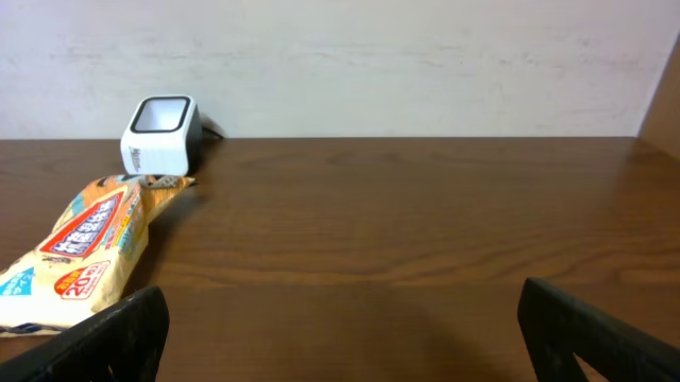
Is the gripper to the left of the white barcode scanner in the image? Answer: No
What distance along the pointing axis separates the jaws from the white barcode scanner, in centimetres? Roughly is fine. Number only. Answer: 37
